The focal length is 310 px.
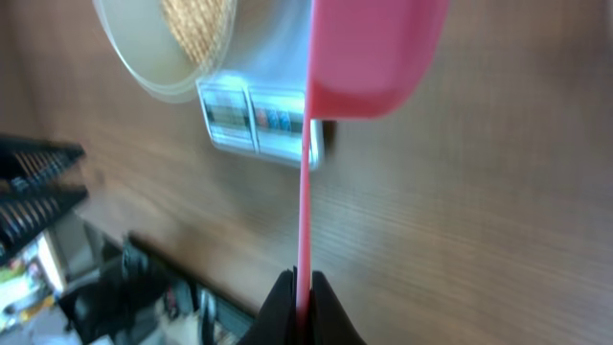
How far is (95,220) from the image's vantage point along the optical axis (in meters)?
0.759

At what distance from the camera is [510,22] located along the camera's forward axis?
7.11 inches

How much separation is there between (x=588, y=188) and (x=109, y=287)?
0.582 meters

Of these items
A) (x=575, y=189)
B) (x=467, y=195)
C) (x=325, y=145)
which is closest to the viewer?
(x=575, y=189)

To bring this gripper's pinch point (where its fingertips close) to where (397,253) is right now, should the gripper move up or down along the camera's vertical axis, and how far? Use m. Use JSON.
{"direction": "down", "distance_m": 0.037}

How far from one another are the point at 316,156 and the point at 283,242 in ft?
0.431

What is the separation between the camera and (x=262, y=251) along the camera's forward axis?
0.391 m

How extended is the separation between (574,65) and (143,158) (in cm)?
53.3

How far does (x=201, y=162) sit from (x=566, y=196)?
14.61 inches

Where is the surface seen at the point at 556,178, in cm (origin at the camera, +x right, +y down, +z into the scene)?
(15.7, 0.4, 19.0)

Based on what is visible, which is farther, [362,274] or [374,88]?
[362,274]

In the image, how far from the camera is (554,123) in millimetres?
183

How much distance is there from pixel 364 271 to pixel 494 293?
110 mm

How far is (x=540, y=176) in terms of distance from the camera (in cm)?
19.5

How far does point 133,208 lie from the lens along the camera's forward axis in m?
0.593

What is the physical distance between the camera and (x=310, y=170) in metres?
0.304

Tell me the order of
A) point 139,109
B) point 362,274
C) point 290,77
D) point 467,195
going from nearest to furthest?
point 467,195 → point 290,77 → point 362,274 → point 139,109

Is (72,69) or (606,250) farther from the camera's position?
(72,69)

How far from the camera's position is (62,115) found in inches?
26.48

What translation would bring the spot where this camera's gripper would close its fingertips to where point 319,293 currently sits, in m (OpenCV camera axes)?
(0.004, -0.005, -0.019)

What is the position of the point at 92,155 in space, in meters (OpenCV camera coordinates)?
(-0.439, -0.034, 0.641)

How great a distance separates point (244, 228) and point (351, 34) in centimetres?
32.6

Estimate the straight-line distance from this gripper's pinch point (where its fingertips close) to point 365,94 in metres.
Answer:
0.076

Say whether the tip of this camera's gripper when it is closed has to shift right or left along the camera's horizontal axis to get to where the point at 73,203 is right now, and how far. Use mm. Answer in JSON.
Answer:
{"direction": "left", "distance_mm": 187}

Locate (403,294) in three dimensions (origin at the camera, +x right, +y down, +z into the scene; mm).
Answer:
(92, 113, 284)

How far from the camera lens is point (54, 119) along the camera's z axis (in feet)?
2.349

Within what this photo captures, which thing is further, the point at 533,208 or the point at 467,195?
the point at 467,195
